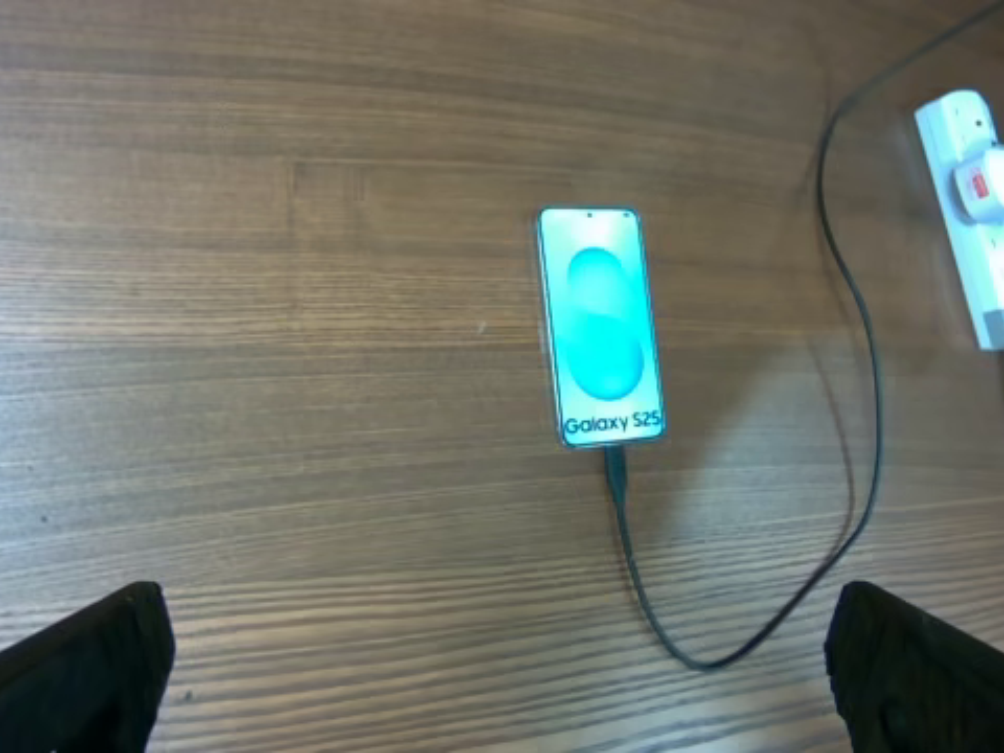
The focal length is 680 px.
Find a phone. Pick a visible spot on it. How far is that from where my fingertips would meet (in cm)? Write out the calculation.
Where the fingertips would meet: pixel (498, 618), depth ≈ 9.5 cm
Phone: pixel (590, 239), depth ≈ 41.8 cm
Forward = object depth - fingertip depth = 41.8 - 9.5 = 32.3 cm
Right of the fingertips ≈ 5.3 cm
Down from the fingertips ≈ -11.9 cm
Total distance = sqrt(forward^2 + right^2 + down^2) = sqrt(32.3^2 + 5.3^2 + (-11.9)^2) = 34.8 cm
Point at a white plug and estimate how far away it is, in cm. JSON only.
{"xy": [1002, 185], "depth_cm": 48.9}
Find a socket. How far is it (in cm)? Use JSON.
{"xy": [998, 275], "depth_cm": 52.0}
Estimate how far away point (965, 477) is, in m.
0.514
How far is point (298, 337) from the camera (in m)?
0.359
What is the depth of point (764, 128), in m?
0.491
